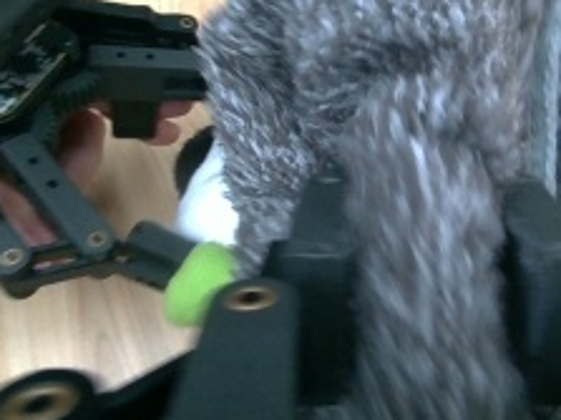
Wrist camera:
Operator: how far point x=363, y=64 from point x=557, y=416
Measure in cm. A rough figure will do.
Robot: 7 cm.
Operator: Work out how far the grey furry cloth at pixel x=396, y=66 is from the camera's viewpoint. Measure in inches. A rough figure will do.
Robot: 4 in.
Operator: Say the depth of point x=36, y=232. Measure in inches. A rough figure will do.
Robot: 7 in.
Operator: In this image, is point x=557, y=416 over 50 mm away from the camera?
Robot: Yes.
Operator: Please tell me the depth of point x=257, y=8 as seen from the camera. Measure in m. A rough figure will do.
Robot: 0.13 m.
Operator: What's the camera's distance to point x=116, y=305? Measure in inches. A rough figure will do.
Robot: 11 in.
